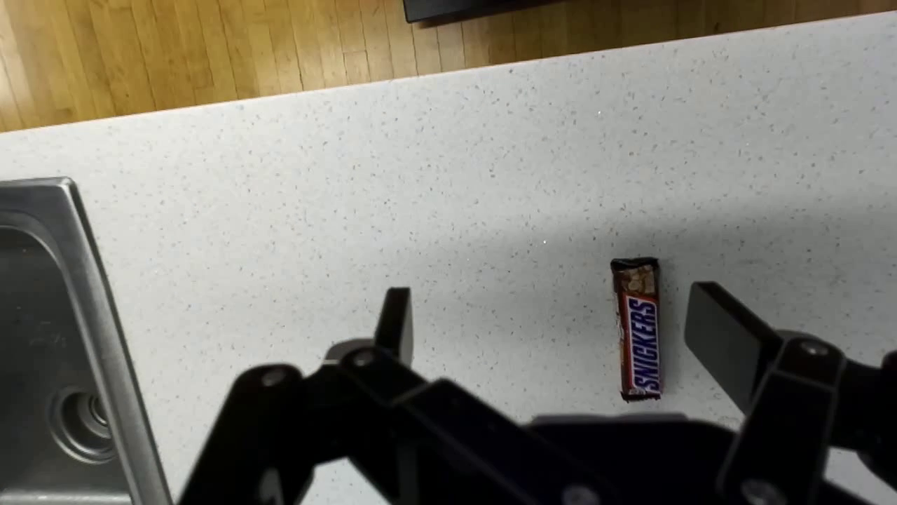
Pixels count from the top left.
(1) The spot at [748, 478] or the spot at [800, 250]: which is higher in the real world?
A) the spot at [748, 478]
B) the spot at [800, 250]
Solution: A
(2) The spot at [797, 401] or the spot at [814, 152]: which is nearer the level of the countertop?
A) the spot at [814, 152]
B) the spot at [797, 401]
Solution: A
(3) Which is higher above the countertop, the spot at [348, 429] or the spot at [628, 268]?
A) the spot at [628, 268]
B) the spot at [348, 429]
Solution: B
